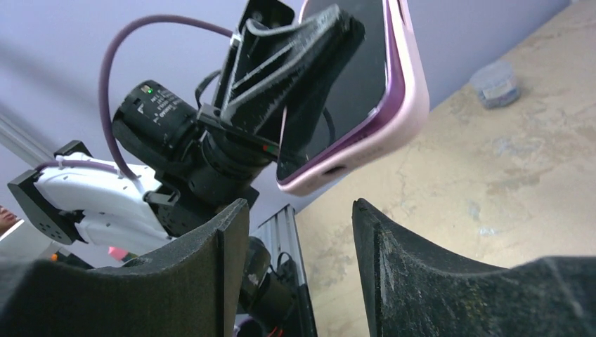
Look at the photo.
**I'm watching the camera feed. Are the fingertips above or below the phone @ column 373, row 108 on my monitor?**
below

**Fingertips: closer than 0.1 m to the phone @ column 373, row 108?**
yes

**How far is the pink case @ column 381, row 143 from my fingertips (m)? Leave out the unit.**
0.066

